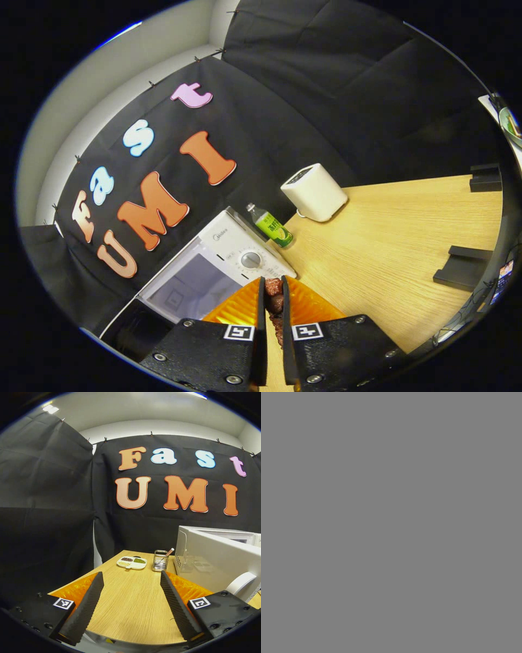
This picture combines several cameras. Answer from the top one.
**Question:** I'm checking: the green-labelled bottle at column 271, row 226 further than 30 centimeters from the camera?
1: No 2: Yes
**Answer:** 2

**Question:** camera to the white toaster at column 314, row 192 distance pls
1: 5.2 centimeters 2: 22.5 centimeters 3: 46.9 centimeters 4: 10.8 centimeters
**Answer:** 3

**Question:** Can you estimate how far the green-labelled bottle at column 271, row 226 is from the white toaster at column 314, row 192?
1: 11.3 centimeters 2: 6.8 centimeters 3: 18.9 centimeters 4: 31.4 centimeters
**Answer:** 3

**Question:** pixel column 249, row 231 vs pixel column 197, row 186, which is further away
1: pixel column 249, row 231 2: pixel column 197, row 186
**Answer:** 2

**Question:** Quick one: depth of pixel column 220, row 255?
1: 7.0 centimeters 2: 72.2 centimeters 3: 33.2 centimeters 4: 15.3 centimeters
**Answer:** 3

